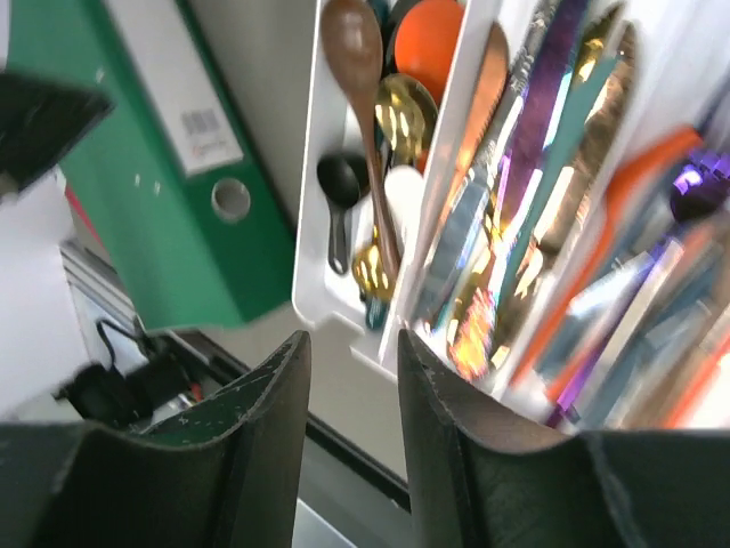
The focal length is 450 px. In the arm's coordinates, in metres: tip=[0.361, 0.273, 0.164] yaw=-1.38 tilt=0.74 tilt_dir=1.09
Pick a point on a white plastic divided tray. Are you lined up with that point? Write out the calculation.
White plastic divided tray: at (682, 51)
Spot straight below the gripper: (497, 229)
Gap right in the image ~ 0.064 m
Gap up in the image ~ 0.090 m
Image right, in the arm's axes = (cos(yaw), sin(yaw)) = (cos(-1.38), sin(-1.38)) = (0.190, -0.982)
Image up, in the arm's axes = (-sin(yaw), cos(yaw)) = (0.982, 0.190)
Move = gap right * image right + gap up * image up = 0.064 * (0.190, -0.982) + 0.090 * (0.982, 0.190) = (0.101, -0.046) m
Goal = tip + move = (0.361, 0.273) + (0.101, -0.046) = (0.462, 0.227) m
Distance to move = sqrt(0.101**2 + (-0.046)**2) = 0.111 m
Lined up (within 0.02 m)? 0.111 >= 0.02, so no
